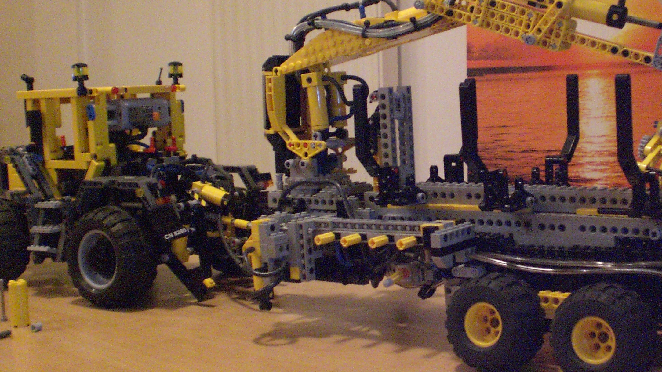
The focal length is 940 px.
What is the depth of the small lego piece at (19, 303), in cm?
85.4
